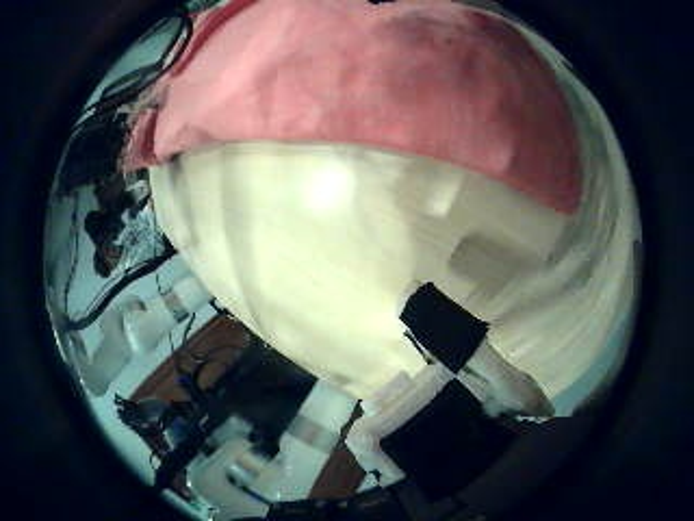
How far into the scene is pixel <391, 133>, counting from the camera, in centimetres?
6.4 cm

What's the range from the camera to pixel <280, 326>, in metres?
0.214 m

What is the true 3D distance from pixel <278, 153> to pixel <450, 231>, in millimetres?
114 mm

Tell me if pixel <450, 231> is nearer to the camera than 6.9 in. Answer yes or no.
yes

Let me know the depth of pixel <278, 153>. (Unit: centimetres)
9.3 cm

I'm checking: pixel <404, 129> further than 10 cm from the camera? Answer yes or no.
no

